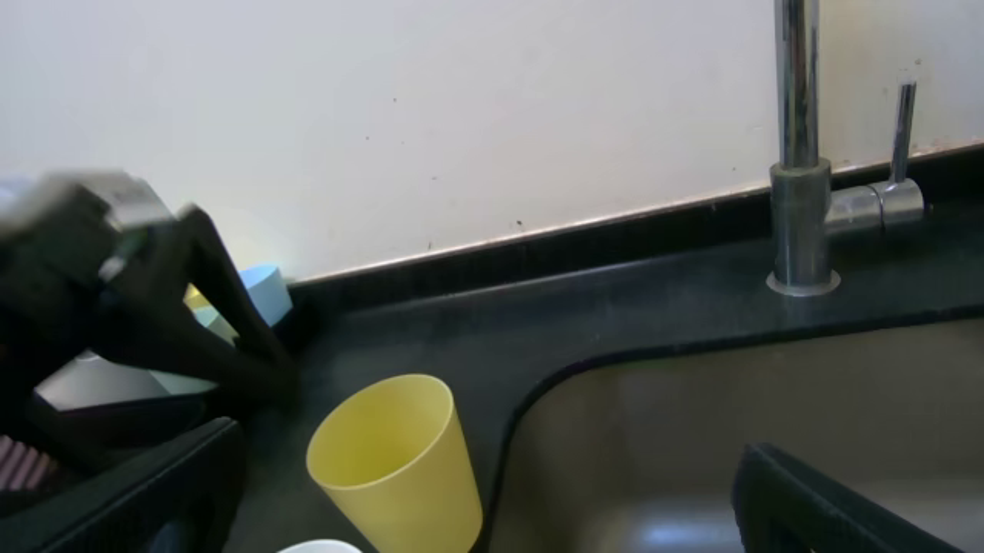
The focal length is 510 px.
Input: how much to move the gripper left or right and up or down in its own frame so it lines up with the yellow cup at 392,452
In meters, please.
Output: The gripper should go 0.058 m to the left and 0.145 m down.
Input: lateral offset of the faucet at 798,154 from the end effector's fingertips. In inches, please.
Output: Something like 8.2 in to the right.
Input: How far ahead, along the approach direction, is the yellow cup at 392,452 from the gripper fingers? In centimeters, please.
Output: It's 13.5 cm.
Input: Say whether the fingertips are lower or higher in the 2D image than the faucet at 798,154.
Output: The fingertips are lower in the 2D image.
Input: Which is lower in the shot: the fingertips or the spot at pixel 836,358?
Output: The fingertips are lower in the shot.
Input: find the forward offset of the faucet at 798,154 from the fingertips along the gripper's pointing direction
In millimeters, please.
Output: 281 mm more.
